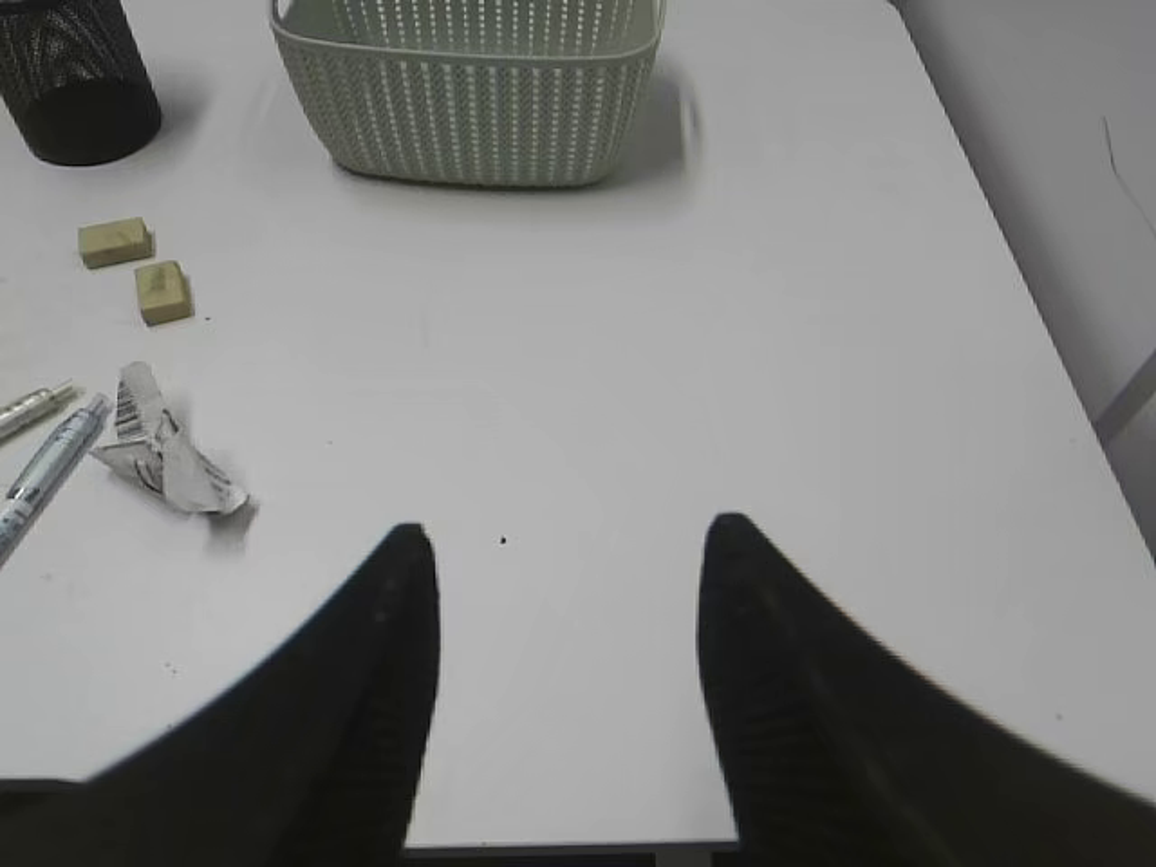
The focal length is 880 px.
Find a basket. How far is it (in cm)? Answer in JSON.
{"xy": [472, 93], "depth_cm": 45.1}
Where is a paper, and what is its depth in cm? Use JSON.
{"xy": [168, 454], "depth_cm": 37.7}
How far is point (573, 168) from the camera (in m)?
0.497
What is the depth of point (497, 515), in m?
0.380
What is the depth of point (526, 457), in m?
0.398
